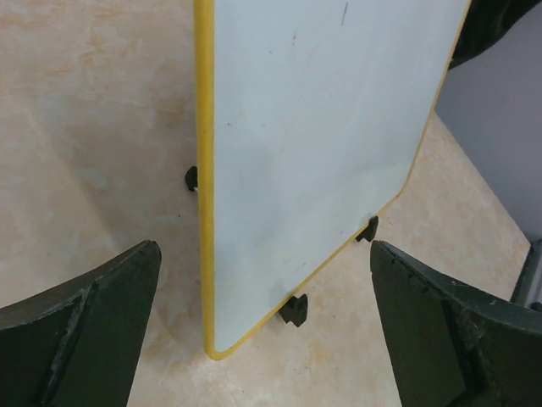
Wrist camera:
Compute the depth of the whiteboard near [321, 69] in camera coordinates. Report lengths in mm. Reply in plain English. It's about 203mm away.
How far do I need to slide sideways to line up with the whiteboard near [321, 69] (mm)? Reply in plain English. I'd say 32mm right.
